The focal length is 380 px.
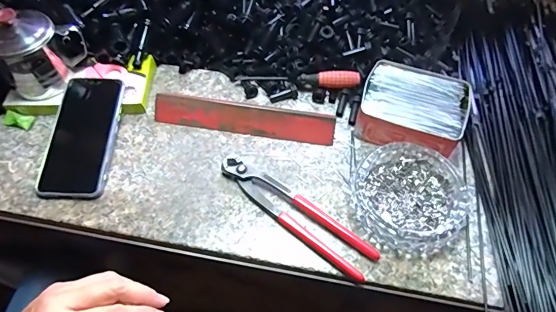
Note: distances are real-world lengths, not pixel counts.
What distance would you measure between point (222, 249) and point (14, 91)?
1.180ft

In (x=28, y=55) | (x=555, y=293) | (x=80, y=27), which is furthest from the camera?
(x=80, y=27)

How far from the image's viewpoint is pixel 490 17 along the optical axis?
61.4cm

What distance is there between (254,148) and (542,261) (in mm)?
334

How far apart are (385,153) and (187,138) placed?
24.6 centimetres

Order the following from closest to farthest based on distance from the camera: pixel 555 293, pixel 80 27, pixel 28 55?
pixel 555 293 → pixel 28 55 → pixel 80 27

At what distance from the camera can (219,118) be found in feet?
1.63

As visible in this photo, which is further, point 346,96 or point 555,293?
point 346,96

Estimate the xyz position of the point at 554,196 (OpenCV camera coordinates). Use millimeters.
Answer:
(303, 45, 421)

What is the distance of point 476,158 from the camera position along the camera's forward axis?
46.9 cm

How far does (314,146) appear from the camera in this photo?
0.49m

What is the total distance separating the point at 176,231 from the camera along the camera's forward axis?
1.378ft

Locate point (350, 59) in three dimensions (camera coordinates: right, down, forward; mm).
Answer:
(100, -132, 527)

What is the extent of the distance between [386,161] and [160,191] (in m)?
0.27

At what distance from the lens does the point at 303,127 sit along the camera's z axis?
1.576 feet

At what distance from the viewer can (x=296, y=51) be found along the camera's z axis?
518 mm

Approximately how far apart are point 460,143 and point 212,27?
0.37 metres

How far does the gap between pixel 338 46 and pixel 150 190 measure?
31.0cm

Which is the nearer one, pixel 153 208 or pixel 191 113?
pixel 153 208

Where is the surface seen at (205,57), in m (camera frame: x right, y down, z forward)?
(-0.106, -0.144, 0.563)

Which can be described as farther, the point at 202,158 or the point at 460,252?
the point at 202,158

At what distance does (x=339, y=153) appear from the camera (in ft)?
1.57

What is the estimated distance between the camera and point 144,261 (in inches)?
36.59
